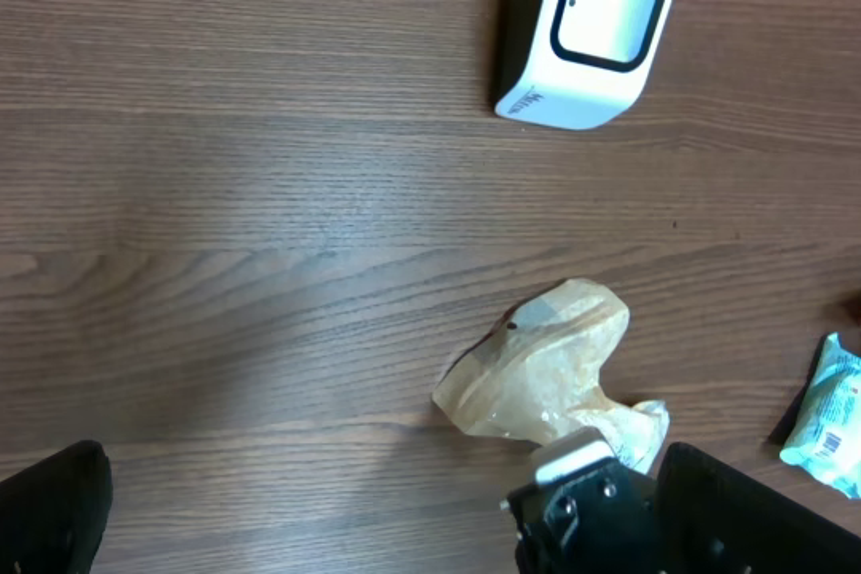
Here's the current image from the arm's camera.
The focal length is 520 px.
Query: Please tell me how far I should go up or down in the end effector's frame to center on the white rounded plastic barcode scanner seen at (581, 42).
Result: up by 69 mm
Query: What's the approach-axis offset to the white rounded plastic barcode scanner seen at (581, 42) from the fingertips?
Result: 290 mm
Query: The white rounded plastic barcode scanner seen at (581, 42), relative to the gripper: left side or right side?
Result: right
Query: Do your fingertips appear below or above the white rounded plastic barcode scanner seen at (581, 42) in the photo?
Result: below
